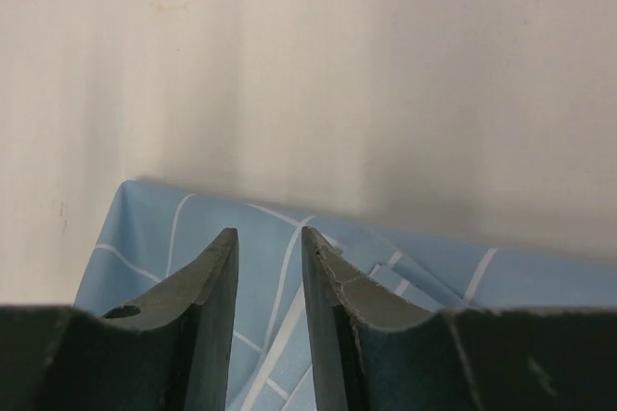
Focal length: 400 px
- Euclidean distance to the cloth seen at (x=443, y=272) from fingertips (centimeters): 8
